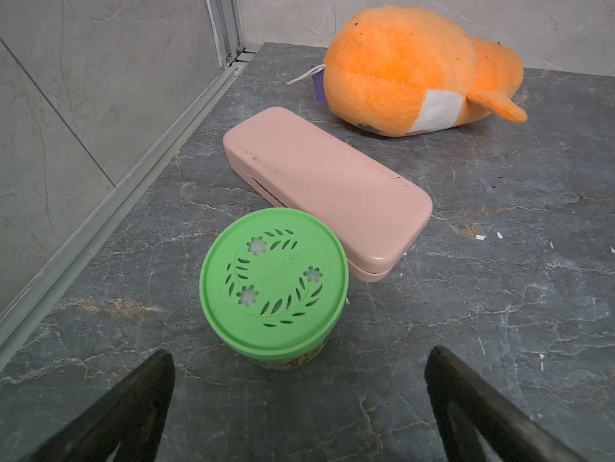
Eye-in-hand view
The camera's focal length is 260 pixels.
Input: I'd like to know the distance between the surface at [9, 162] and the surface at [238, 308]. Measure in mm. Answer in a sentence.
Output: The distance separating the surface at [9, 162] and the surface at [238, 308] is roughly 230 mm.
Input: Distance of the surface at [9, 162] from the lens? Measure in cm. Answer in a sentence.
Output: From where the picture was taken, the surface at [9, 162] is about 19.0 cm away.
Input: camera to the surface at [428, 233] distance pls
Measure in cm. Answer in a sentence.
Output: The surface at [428, 233] appears at a camera distance of 19.5 cm.
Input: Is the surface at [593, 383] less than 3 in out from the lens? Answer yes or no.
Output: No.
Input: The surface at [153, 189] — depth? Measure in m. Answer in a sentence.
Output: Measured from the camera, the surface at [153, 189] is 0.219 m away.
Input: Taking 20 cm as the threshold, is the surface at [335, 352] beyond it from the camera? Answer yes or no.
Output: No.
